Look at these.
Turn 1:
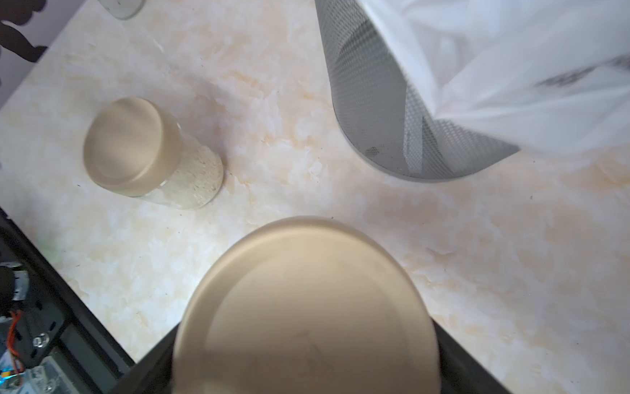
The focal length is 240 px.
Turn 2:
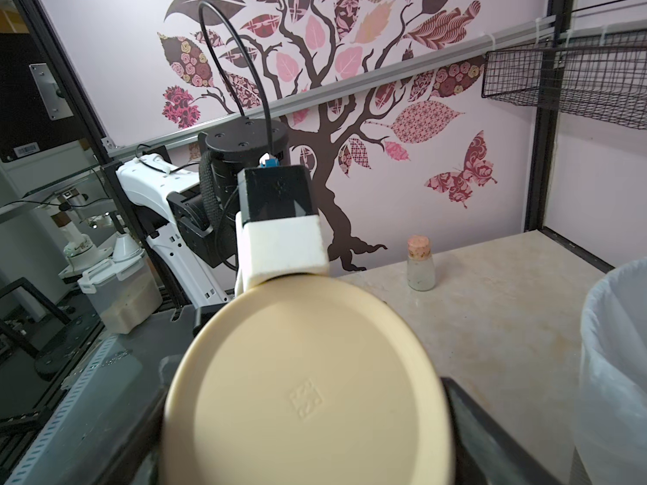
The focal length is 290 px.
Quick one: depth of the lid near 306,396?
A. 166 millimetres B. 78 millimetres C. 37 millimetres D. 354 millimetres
B. 78 millimetres
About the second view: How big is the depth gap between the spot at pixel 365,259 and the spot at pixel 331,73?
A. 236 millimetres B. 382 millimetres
A. 236 millimetres
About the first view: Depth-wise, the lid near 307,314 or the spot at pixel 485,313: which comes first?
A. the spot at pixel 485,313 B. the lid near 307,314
B. the lid near 307,314
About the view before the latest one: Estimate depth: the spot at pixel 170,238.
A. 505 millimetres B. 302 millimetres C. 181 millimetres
B. 302 millimetres
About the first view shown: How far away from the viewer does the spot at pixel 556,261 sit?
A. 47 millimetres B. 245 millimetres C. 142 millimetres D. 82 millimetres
B. 245 millimetres
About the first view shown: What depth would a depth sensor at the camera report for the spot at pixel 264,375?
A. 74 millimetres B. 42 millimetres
A. 74 millimetres
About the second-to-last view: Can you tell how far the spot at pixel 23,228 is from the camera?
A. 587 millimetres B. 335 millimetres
B. 335 millimetres
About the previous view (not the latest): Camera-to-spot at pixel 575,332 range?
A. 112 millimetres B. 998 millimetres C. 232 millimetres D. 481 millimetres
C. 232 millimetres
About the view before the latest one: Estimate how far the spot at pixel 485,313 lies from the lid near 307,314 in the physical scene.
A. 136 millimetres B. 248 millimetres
B. 248 millimetres
